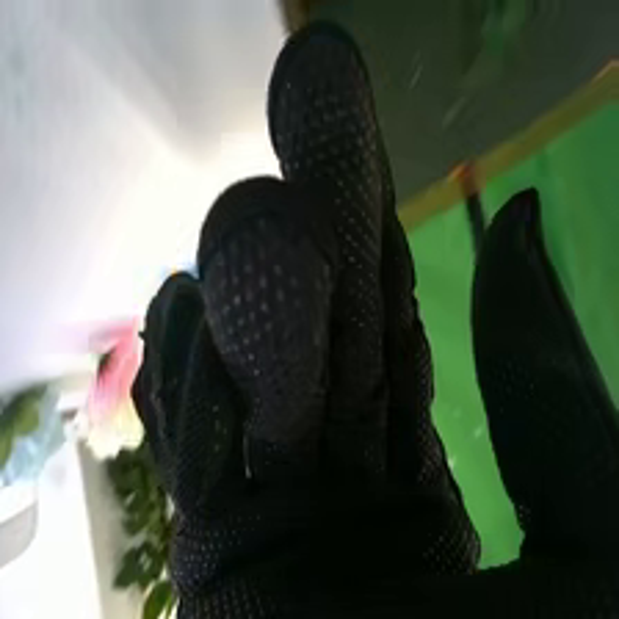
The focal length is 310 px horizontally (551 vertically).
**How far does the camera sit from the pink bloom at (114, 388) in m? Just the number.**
0.221

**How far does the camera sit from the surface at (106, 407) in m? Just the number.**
0.221

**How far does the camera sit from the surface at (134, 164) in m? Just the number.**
0.127

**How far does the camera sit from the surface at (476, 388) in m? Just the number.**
1.189

